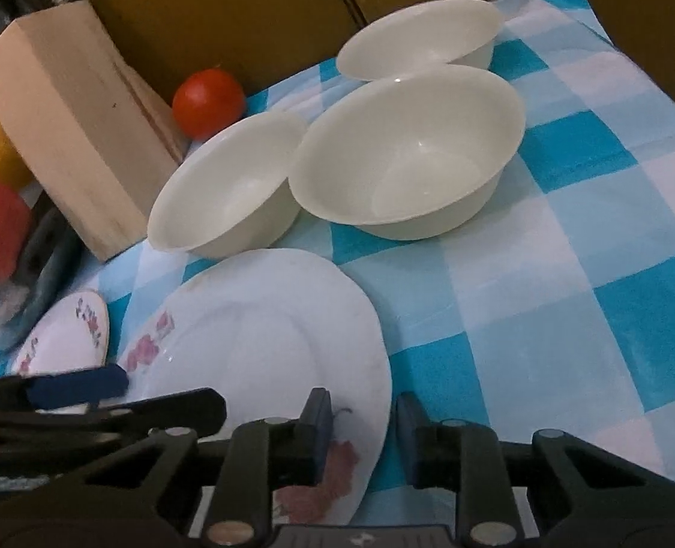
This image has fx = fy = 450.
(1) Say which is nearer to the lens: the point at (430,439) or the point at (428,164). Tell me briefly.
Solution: The closer one is the point at (430,439).
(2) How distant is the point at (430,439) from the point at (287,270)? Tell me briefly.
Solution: Just about 0.122 meters.
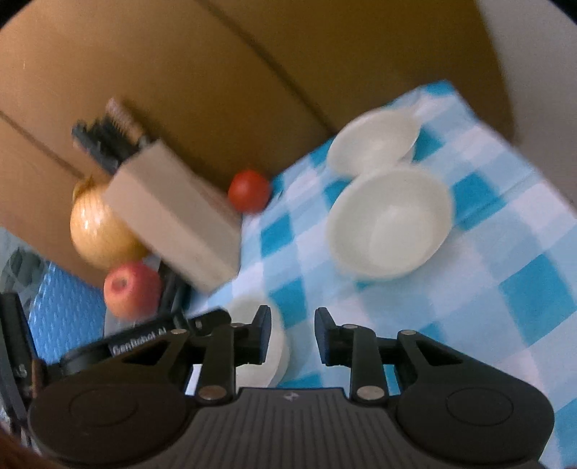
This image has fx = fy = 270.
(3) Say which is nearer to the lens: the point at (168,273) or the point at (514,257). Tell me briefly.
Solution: The closer one is the point at (514,257).
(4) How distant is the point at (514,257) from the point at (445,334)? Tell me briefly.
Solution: Just about 0.083 meters.
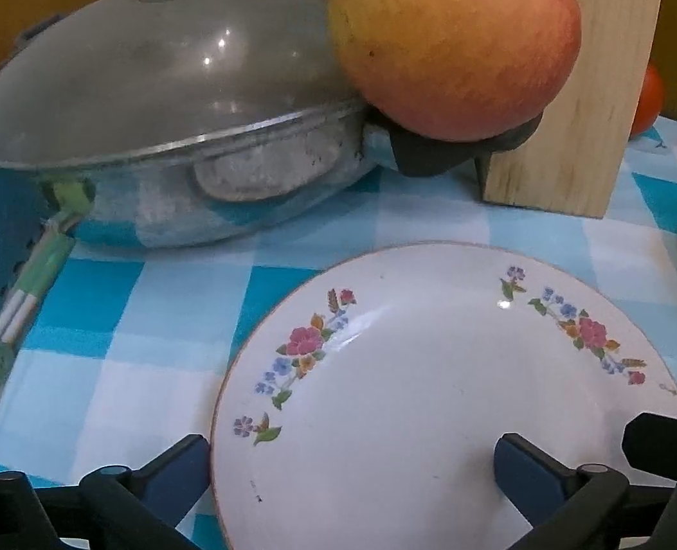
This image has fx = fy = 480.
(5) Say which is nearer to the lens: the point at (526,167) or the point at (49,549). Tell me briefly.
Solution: The closer one is the point at (49,549).
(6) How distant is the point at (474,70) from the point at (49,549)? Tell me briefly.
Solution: Just about 0.140 meters.
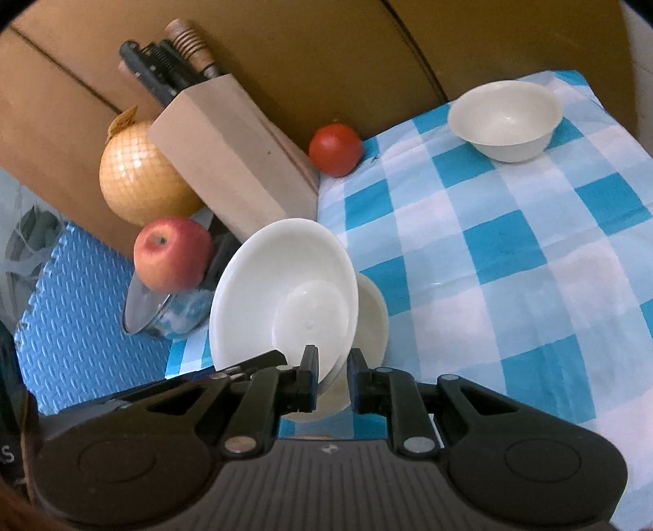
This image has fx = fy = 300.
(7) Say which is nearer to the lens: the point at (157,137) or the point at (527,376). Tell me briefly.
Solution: The closer one is the point at (527,376).
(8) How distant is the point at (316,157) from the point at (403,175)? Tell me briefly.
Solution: Just about 0.110 meters.
